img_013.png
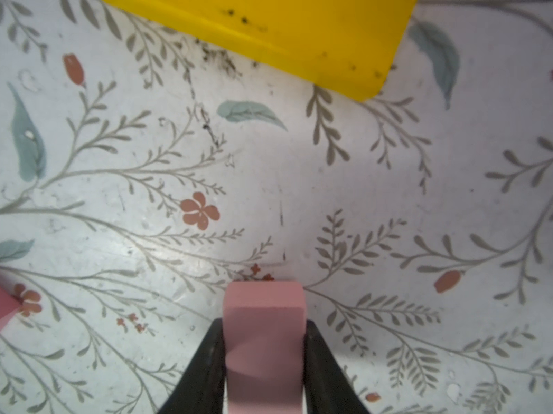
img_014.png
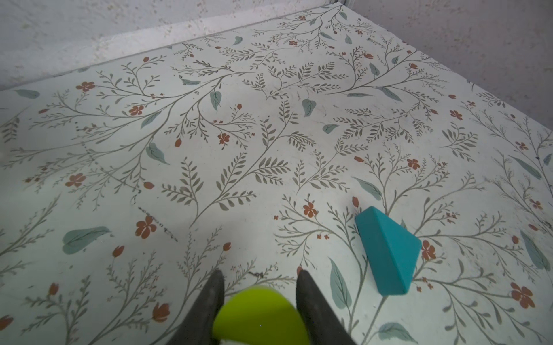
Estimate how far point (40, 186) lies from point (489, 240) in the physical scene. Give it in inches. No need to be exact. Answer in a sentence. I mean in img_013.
The Euclidean distance from point (489, 240) to point (40, 186) measures 7 inches.
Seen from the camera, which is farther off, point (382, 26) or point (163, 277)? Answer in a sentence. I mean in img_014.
Between point (382, 26) and point (163, 277), the one lying at greater depth is point (382, 26).
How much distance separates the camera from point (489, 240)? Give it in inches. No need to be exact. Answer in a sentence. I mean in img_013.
The distance from the camera to point (489, 240) is 4 inches.
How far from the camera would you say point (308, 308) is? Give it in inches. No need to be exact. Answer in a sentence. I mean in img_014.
From the lens, point (308, 308) is about 3 inches away.
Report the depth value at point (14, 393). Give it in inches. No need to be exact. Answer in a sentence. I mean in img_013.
The distance from the camera to point (14, 393) is 4 inches.
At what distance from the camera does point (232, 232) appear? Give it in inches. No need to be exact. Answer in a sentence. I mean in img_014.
The distance from the camera to point (232, 232) is 6 inches.
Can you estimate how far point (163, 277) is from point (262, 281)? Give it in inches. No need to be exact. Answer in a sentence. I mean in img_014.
The 3D distance between point (262, 281) and point (163, 277) comes to 3 inches.
